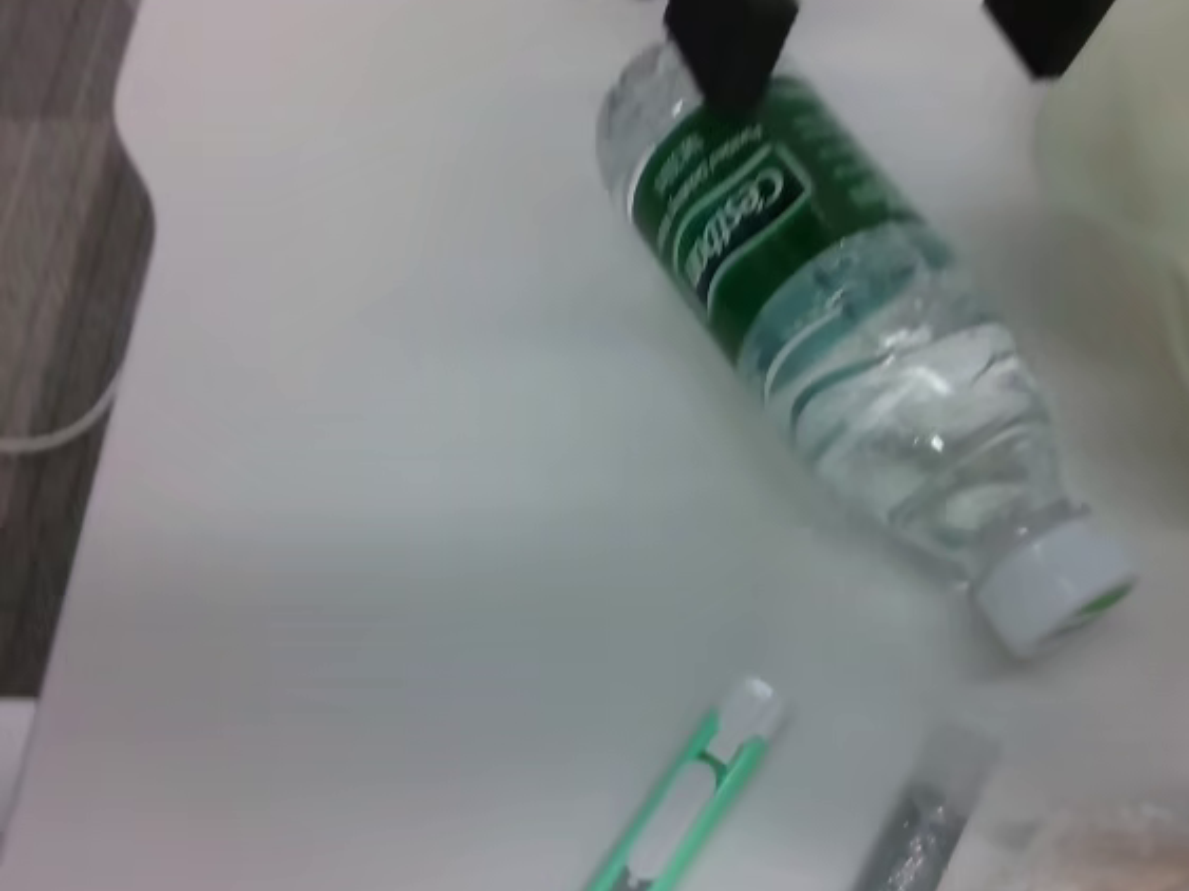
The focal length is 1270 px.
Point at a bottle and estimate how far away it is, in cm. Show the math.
Position in the image: (828, 292)
Edge pixels: (654, 46), (1072, 629)
Size in the image = sqrt((1072 - 654)^2 + (629 - 46)^2) = 717 px
Actual size: about 17.7 cm
Depth = focal length * actual size / size in the image = 1270 * 17.7 / 717 = 31.4 cm
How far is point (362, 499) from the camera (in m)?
0.331
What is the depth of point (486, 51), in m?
0.402
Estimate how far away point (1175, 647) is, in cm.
30.8
